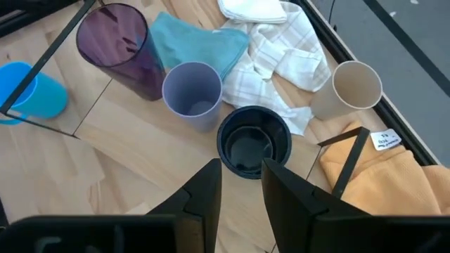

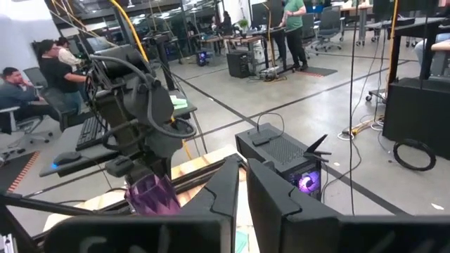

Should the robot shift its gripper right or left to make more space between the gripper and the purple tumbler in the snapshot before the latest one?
right
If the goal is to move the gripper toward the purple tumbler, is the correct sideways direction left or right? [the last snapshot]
left
